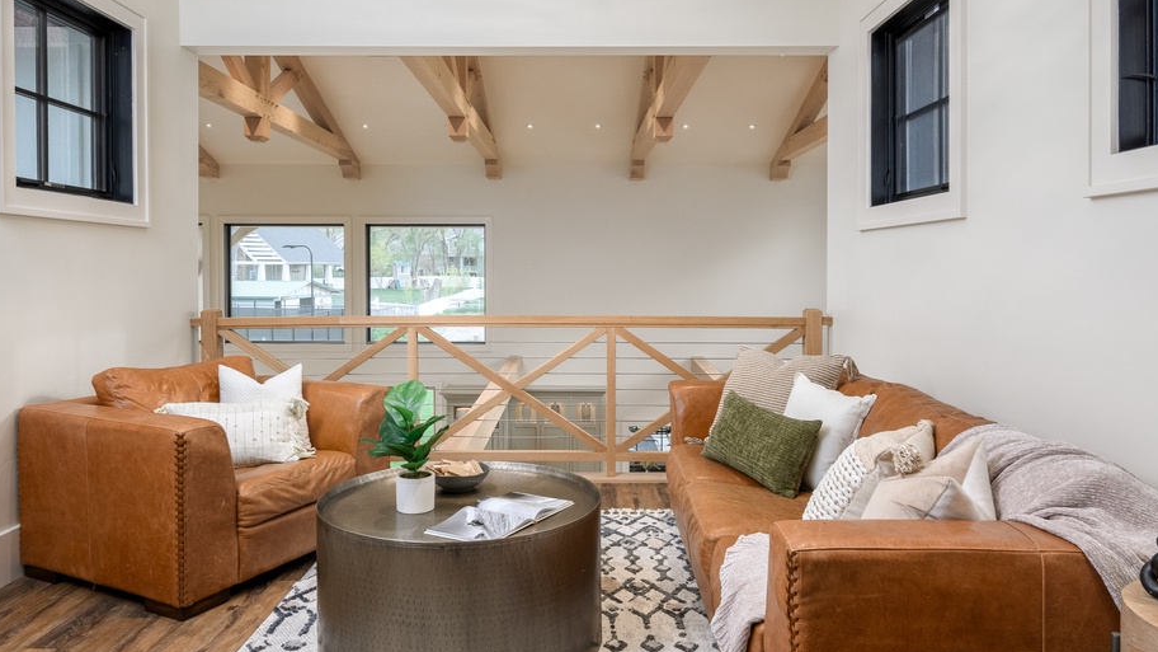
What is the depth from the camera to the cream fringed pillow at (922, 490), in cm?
165.0
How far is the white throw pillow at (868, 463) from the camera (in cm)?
202.7
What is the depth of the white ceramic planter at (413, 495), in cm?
231.6
